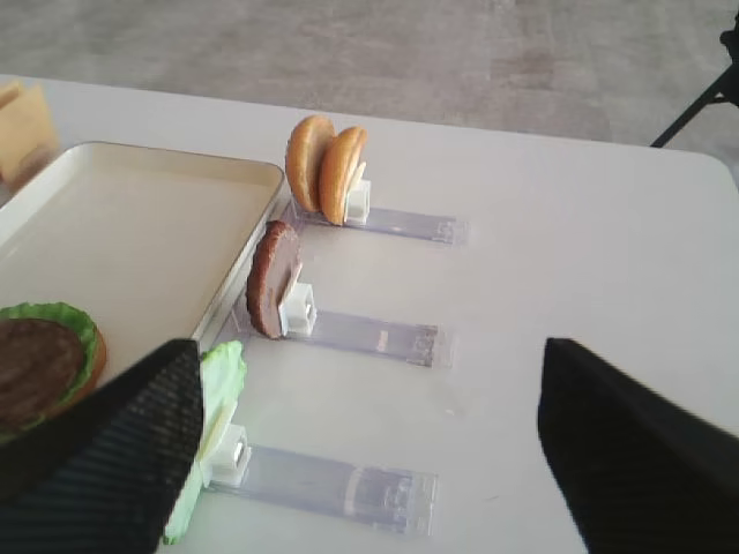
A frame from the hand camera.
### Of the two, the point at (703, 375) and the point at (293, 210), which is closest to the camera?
The point at (703, 375).

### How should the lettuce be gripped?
Gently, by its edges

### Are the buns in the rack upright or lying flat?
Upright

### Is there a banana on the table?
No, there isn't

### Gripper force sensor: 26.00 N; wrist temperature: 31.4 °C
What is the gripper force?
26.00 N

